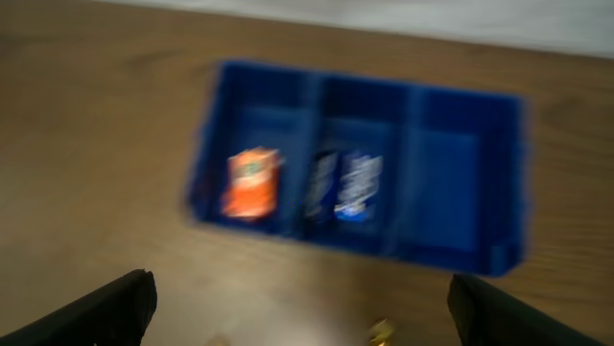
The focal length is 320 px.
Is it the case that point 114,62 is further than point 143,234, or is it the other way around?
point 114,62

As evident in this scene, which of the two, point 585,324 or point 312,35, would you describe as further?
point 312,35

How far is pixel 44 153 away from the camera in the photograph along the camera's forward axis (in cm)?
38.0

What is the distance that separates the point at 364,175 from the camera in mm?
331

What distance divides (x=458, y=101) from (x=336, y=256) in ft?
0.656

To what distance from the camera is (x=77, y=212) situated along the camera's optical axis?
0.359 metres

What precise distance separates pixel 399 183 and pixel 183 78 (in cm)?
30.2

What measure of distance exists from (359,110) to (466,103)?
0.108m

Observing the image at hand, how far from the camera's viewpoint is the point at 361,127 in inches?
14.60

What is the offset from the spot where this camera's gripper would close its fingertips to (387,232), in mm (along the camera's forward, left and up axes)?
(207, -80, -24)

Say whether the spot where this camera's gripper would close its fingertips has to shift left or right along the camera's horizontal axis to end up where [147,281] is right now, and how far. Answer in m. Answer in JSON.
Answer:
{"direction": "left", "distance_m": 0.047}

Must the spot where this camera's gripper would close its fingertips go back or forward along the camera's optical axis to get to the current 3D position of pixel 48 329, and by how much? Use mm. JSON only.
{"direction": "back", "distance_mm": 40}

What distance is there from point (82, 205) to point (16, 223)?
0.244 feet

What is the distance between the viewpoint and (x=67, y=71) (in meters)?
0.412

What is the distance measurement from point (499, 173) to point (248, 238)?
0.851 ft

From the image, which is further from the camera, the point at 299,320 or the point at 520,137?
the point at 299,320

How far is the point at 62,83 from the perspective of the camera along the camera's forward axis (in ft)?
1.336

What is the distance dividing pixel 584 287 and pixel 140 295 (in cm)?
41.5

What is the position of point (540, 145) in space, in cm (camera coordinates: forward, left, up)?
(36.5, -27.6, 3.6)

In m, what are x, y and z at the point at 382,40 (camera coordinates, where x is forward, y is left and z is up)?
(0.412, -0.102, 0.178)

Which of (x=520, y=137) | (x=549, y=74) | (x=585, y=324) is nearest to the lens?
(x=520, y=137)

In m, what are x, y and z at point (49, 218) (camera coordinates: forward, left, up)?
(0.358, 0.294, -0.049)

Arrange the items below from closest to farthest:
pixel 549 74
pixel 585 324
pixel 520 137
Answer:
pixel 520 137
pixel 585 324
pixel 549 74

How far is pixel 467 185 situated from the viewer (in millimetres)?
347

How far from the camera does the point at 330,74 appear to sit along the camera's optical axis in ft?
1.006

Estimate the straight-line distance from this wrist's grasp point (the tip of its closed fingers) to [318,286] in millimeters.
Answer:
245

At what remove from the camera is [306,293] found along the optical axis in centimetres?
32.7
